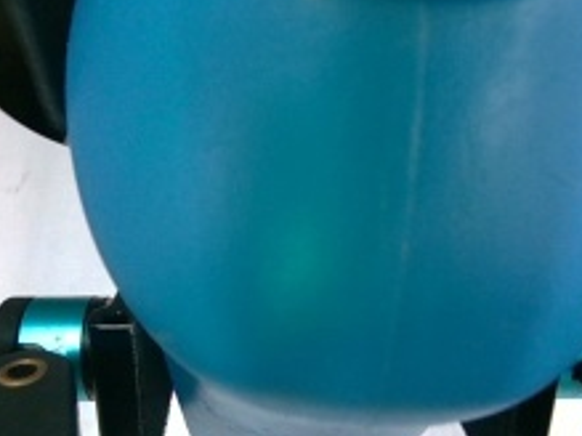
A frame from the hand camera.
**Question:** Need depth of the spot at (62,394) from the camera. Give it in mm. Number only.
**Answer:** 60

**Question:** Of the two, the spot at (83,277) and the spot at (211,86), which is closest to the camera?
**Answer:** spot at (211,86)

**Question:** The spot at (1,168) vs the spot at (205,67): is the first one nearer the camera? Answer yes or no.
**Answer:** no

**Question:** Between the spot at (134,432) and the spot at (370,285), what's closest to the camera?
**Answer:** spot at (370,285)

**Question:** How long would a straight line from the spot at (211,86) to the spot at (83,277) be (mm)? Number only.
**Answer:** 297

**Question:** How far would I have to move to get from the spot at (1,168) to the spot at (205,67) in a straight line (mm)? Number only.
**Answer:** 342

